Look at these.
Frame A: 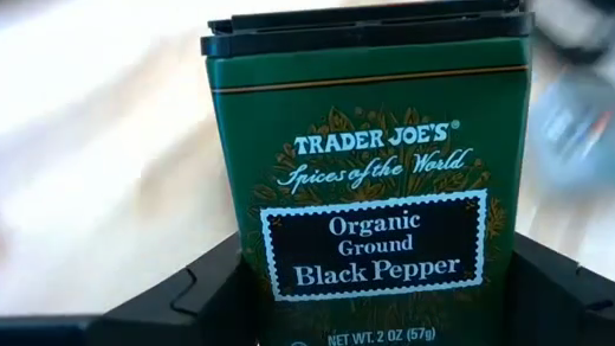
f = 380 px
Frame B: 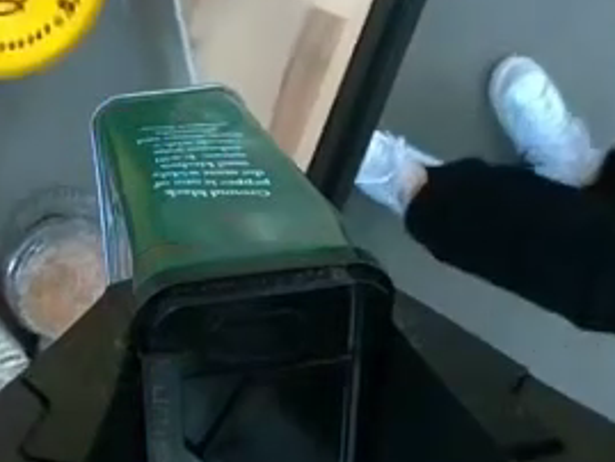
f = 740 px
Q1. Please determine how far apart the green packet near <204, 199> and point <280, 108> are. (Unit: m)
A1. Around 0.182 metres

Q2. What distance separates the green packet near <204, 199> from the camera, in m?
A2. Around 0.105 metres

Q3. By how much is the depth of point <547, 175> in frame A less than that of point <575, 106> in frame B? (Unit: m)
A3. 0.894 metres

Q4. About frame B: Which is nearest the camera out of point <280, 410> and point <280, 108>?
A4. Point <280, 410>

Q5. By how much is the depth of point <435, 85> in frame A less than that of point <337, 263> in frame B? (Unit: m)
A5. 0.029 metres

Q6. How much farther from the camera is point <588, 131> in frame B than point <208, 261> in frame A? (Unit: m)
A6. 1.308 metres

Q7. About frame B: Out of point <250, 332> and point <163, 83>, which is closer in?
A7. Point <250, 332>

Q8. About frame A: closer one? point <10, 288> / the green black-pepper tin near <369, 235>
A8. The green black-pepper tin near <369, 235>

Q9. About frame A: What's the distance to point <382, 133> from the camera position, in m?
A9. Around 0.066 metres

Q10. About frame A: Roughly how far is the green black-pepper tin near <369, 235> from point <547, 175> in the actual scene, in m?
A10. Around 0.494 metres

